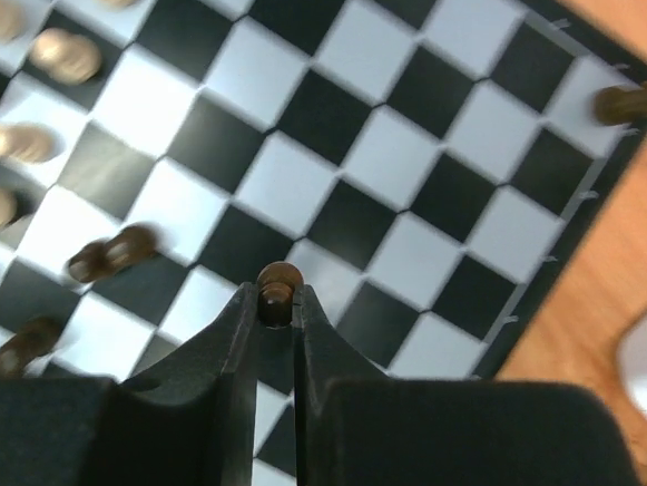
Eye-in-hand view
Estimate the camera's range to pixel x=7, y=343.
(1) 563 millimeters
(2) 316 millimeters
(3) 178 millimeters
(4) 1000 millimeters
3
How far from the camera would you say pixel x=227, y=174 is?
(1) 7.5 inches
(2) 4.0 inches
1
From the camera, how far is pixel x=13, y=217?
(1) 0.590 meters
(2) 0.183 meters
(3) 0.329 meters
2
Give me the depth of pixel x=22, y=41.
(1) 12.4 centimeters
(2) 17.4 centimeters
2
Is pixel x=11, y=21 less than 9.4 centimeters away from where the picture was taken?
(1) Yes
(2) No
2
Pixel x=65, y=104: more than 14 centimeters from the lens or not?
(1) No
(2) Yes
2
